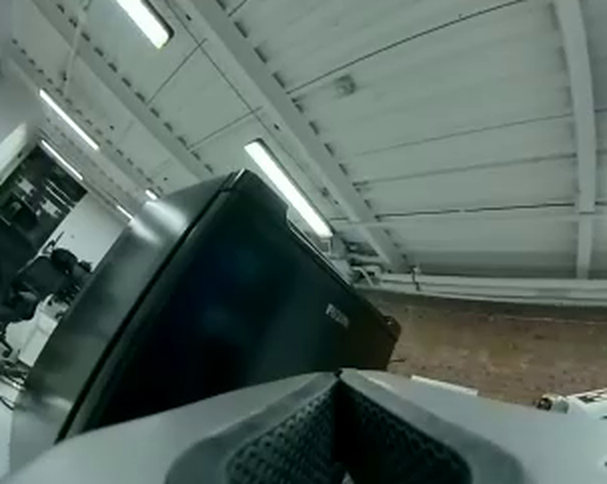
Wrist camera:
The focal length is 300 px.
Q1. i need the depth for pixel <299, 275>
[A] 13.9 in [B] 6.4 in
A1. A

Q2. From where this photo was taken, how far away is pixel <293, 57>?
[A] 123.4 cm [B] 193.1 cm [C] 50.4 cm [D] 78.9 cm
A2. B

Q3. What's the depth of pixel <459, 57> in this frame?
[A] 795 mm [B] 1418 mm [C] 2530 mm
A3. B

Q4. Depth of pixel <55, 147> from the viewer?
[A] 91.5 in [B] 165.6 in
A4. B

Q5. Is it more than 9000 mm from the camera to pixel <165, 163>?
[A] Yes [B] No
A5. B

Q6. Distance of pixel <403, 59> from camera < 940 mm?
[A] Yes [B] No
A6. B

